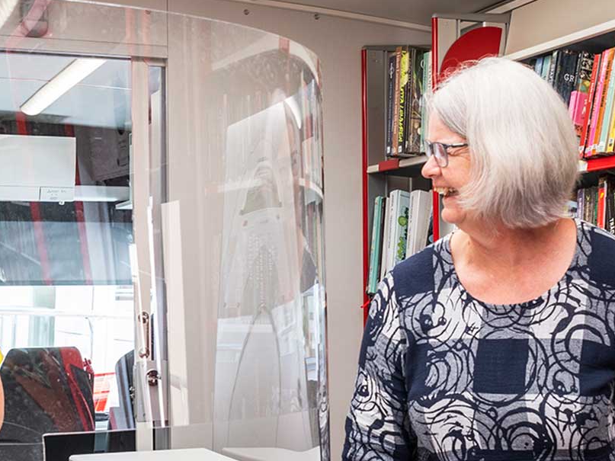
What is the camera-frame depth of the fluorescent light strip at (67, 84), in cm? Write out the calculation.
Edges: (23, 114), (95, 58)
Actual size across the view ~ 11.3 cm
Size in pixels = sqrt((95 - 23)**2 + (114 - 58)**2) = 91 px
Focal length ~ 980 px
Distance from the camera = focal length * actual size / size in pixels = 980 * 11.3 / 91 = 121.7 cm
